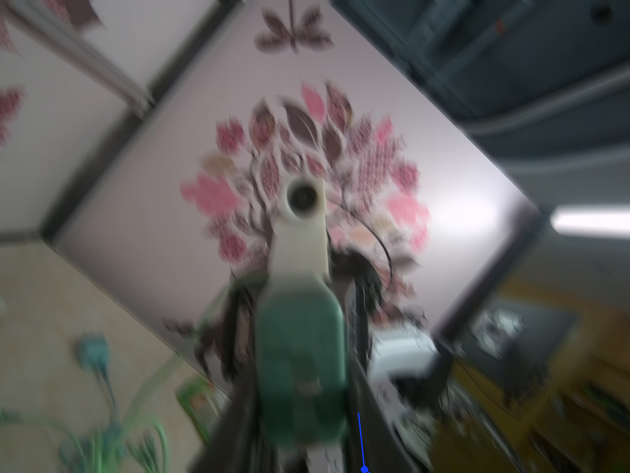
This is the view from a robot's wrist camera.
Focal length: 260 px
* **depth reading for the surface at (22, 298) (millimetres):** 468
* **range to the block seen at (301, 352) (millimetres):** 78
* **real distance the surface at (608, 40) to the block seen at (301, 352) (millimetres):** 2935
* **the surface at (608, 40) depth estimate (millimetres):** 1841
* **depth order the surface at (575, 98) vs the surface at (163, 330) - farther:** surface at (575, 98)
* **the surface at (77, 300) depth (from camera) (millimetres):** 554
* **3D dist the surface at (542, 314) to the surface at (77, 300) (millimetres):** 1101
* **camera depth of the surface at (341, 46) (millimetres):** 728
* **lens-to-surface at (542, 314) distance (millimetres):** 705
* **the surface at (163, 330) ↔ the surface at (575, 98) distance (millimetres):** 2409
